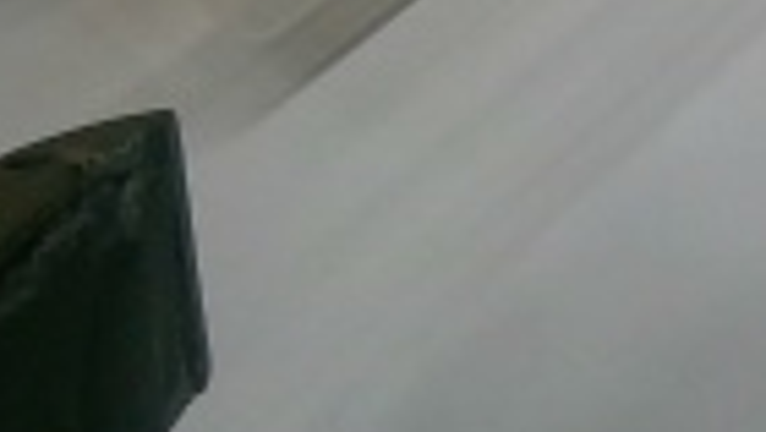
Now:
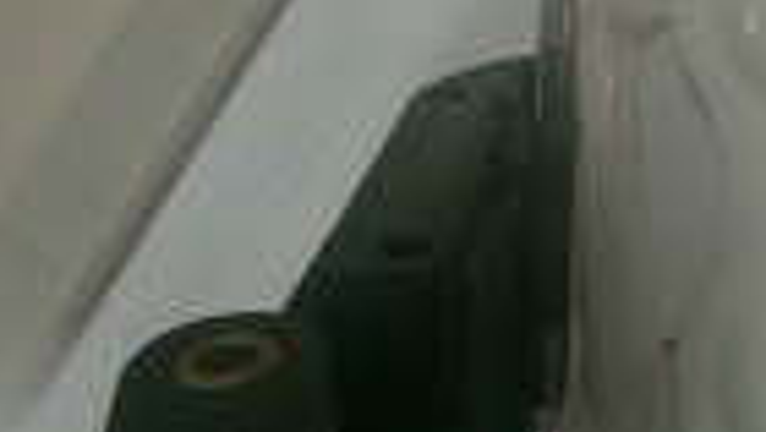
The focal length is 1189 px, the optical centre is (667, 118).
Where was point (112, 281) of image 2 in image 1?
[355, 40]
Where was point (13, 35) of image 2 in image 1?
out of view
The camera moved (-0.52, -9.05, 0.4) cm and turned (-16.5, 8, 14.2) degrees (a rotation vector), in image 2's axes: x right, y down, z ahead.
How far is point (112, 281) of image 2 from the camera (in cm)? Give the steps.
Same point in image 1: (355, 40)
Lens distortion: small
Corrected for the turn = (355, 40) rotated by (16.5, -8, -14.2) degrees = (91, -218)
Shift in y = -218 - 281 = -499 px
Pixels from centre = -218 - 118 = -336 px
Depth = (focal length * move down - pixels from centre * move ahead) / shift = (1189 * (-9.05) - (-336) * 0.4) / (-499) = (-10760.45 - (-134.4)) / (-499) = -10626.05 / (-499) = 21.3 cm
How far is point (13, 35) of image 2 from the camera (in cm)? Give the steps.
Same point in image 1: out of view, so can't triangulate
Estimated depth: about 16.0 cm
